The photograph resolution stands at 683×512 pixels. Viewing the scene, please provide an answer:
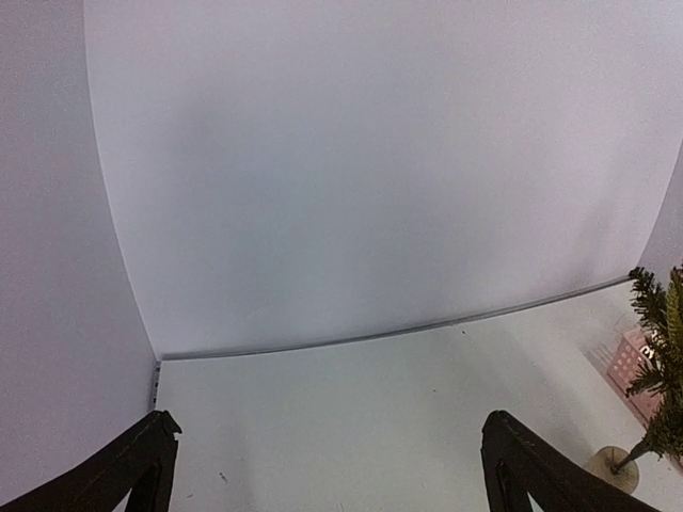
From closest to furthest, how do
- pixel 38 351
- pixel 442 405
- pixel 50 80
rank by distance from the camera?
pixel 38 351, pixel 50 80, pixel 442 405

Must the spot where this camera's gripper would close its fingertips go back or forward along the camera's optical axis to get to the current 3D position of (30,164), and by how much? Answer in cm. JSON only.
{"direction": "forward", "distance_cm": 10.6}

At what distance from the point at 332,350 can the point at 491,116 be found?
0.410m

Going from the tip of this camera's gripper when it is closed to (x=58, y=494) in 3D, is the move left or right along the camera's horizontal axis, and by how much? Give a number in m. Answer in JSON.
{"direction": "left", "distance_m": 0.054}

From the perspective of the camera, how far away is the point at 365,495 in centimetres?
33.9

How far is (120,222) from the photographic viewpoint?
1.280 feet

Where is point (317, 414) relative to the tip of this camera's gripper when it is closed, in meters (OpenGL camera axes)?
(-0.018, -0.160, -0.345)

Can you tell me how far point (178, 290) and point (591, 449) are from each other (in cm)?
61.3

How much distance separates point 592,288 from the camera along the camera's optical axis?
0.706m

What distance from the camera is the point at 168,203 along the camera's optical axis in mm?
397

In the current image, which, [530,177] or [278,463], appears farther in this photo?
[530,177]

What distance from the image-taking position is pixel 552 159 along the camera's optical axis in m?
0.502

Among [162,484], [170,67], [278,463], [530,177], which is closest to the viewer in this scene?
[162,484]

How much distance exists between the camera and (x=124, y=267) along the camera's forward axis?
41.6 cm

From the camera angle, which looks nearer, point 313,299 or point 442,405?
point 442,405

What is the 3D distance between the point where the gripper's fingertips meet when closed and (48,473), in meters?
0.230

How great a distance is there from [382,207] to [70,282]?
374mm

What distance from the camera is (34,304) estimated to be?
0.650ft

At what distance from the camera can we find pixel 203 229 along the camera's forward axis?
1.400 ft

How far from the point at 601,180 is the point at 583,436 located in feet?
1.522

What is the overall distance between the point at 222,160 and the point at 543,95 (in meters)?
0.456

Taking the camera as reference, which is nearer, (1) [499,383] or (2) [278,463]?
(2) [278,463]

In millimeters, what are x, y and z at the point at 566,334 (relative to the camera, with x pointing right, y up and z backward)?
(431, -155, -562)

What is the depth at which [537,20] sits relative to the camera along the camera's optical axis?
0.376 metres

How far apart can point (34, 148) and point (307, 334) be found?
1.473 ft

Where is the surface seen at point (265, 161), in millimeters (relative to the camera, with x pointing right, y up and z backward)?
(-76, 101, -404)

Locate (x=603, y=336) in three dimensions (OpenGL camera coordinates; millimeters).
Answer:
(521, -166, -550)
